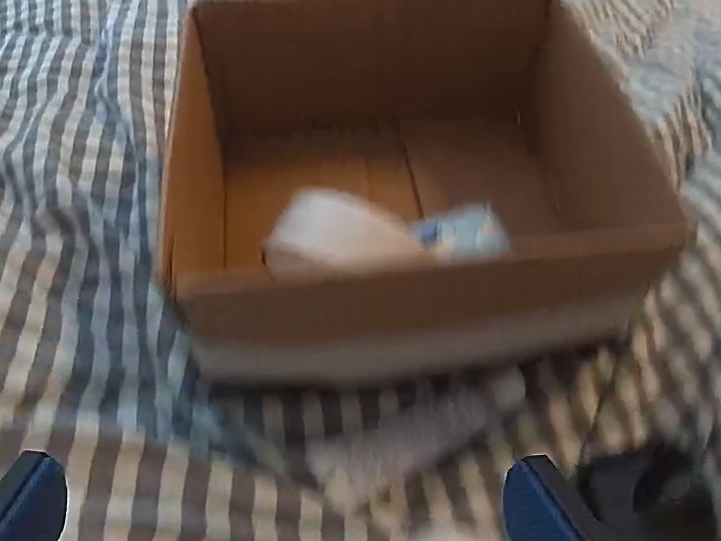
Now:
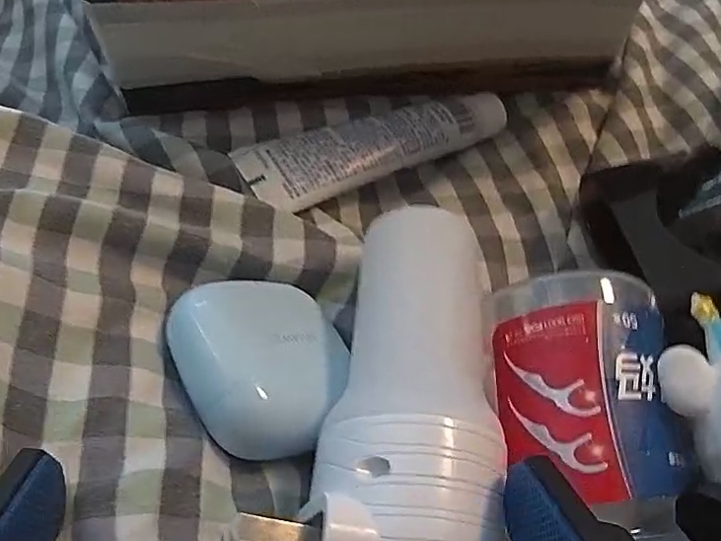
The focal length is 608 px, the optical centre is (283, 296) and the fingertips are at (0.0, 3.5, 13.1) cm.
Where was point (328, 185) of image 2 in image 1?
[383, 478]
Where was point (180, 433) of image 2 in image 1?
out of view
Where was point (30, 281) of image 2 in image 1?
out of view
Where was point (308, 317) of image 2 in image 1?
out of view
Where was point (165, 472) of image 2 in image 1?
out of view
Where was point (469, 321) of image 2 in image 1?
out of view
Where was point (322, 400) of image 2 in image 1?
out of view
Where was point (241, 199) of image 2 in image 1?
[320, 510]
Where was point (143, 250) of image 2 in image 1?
out of view
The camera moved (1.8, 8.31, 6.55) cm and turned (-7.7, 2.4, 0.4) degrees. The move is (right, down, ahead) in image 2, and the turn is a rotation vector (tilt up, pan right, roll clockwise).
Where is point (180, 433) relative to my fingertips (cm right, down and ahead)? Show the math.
In image 1: out of view, so can't triangulate
Depth ≈ 13.1 cm
Right of the camera = (x - centre x) × depth / focal length = (180 - 283) × 13.1 / 608 = -2.2 cm
Down from the camera = (y - centre y) × depth / focal length = (433 - 296) × 13.1 / 608 = 3.0 cm
Offset = (right, down, depth) - fingertips = (-2.2, 3.0, 13.1) - (0.0, 3.5, 13.1) = (-2.2, -0.5, 0.0) cm
If I closed now, would that point be between the fingertips? maybe
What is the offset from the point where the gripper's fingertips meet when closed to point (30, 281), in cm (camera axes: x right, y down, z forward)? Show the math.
In image 1: out of view, so can't triangulate
Depth ≈ 13.8 cm
Right of the camera ≈ -6.1 cm
Down from the camera ≈ -0.3 cm
Offset = (right, down, depth) - fingertips = (-6.1, -0.3, 13.8) - (0.0, 3.5, 13.1) = (-6.1, -3.8, 0.7) cm
If I closed now, would that point be between the fingertips? no
